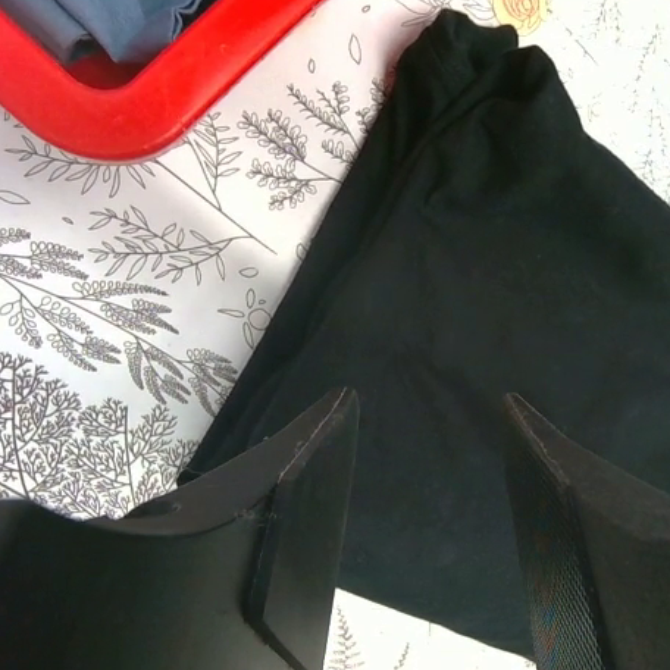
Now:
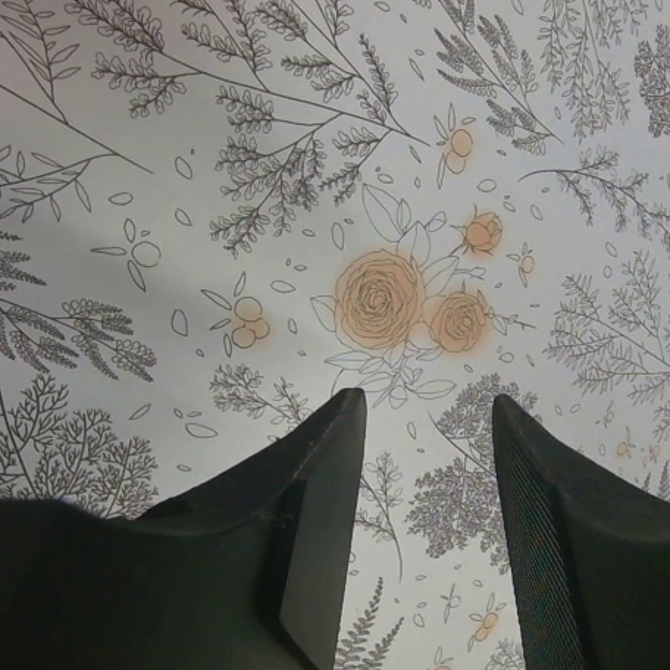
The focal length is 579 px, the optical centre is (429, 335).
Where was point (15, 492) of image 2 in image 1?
[120, 497]
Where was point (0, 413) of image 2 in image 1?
[123, 431]
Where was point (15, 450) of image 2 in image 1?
[127, 463]
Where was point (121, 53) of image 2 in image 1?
[271, 160]
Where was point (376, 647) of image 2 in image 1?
out of view
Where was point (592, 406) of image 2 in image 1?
hidden
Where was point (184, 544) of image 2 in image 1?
on the gripper
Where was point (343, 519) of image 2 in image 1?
on the gripper
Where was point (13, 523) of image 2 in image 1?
on the gripper
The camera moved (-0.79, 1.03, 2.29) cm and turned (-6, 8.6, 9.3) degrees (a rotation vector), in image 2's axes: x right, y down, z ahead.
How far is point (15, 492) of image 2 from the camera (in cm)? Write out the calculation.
In image 1: (120, 497)
Lens distortion: too large to triangulate
Depth ≈ 17.3 cm
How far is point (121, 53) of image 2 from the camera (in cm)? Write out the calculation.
In image 1: (271, 160)
Lens distortion: small
With the camera's turn undone = (271, 160) rotated by (6, -8.6, -9.3) degrees = (130, 117)
Disparity in y = 117 - 53 = 64 px
Pixels from centre = 117 - 335 = -218 px
Depth = (focal length * move down - pixels from centre * move ahead) / disparity = (579 * 1.03 - (-218) * 2.29) / 64 = (596.37 - (-499.22)) / 64 = 1095.59 / 64 = 17.1 cm
